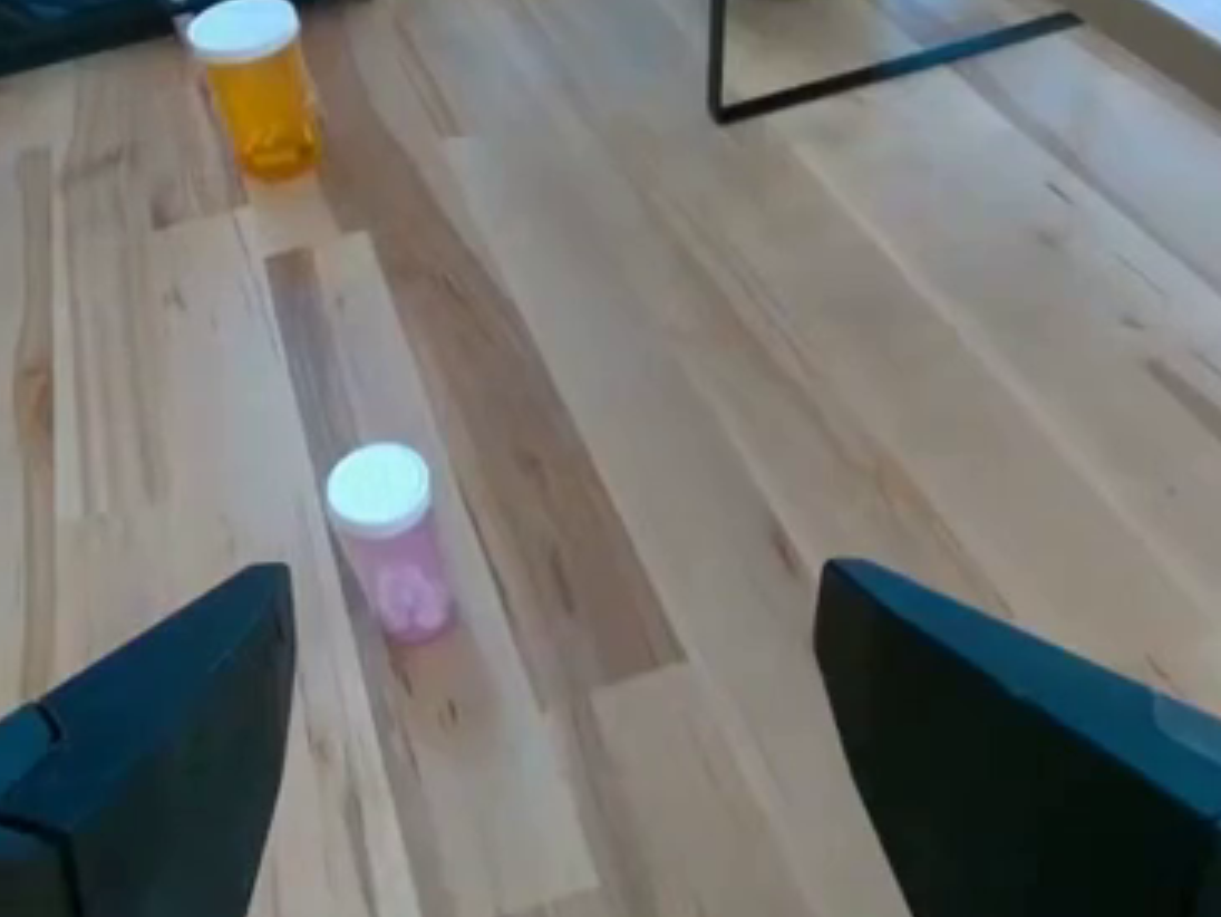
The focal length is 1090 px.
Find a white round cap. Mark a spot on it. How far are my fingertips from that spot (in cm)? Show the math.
Where the fingertips would meet: pixel (575, 605), depth ≈ 10.9 cm
White round cap: pixel (376, 490), depth ≈ 27.5 cm
Forward = object depth − fingertip depth = 27.5 − 10.9 = 16.6 cm
Right of the fingertips ≈ -3.4 cm
Down from the fingertips ≈ -0.1 cm
Distance = √(forward² + right² + down²) = √(16.6² + (-3.4)² + (-0.1)²) = 16.9 cm
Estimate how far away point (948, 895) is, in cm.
8.3
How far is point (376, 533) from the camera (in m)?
0.273
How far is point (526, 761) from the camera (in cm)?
28.7
